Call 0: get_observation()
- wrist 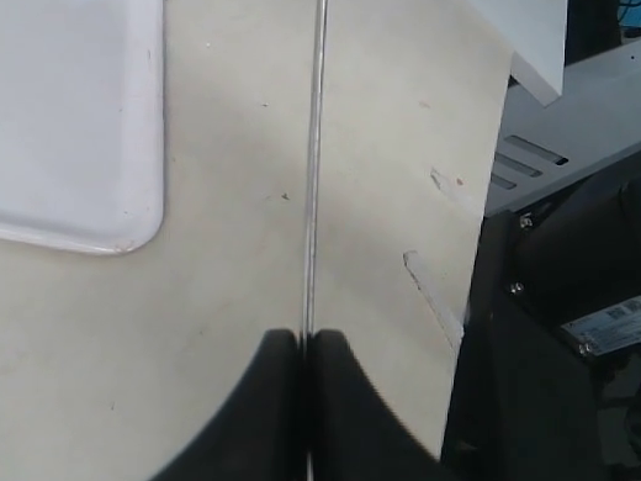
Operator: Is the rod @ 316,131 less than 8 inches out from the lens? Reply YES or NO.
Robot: NO
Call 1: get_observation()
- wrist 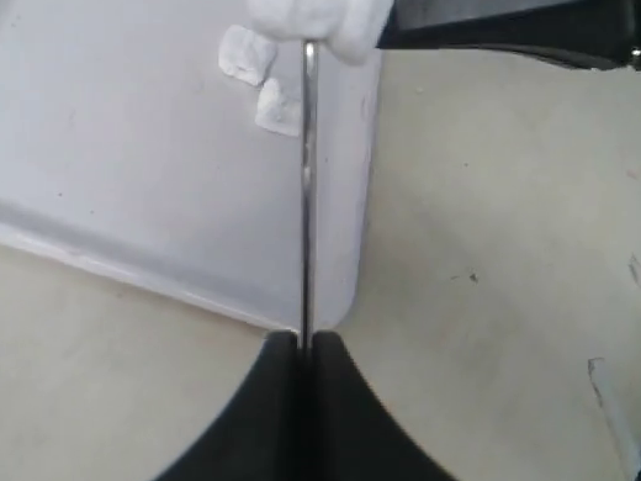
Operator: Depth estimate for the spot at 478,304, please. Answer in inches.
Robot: 13.3
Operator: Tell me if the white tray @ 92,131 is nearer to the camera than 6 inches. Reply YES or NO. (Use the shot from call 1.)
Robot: NO
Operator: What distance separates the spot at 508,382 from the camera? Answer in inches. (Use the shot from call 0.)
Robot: 15.5
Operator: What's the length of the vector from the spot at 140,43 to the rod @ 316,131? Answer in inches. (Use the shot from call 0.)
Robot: 5.1
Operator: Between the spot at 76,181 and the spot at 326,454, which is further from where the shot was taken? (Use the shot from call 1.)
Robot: spot at 76,181
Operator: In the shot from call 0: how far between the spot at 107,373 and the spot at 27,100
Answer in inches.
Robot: 5.5
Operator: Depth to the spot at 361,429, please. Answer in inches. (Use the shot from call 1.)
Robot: 3.3
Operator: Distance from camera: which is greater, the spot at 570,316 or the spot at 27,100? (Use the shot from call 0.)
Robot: spot at 570,316
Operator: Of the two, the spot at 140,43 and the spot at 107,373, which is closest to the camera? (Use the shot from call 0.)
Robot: spot at 107,373
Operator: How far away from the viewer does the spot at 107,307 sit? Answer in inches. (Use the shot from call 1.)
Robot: 8.8
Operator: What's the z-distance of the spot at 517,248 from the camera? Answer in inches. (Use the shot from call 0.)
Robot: 17.6
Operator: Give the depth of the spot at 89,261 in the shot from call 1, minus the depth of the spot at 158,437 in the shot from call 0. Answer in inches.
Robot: -1.6
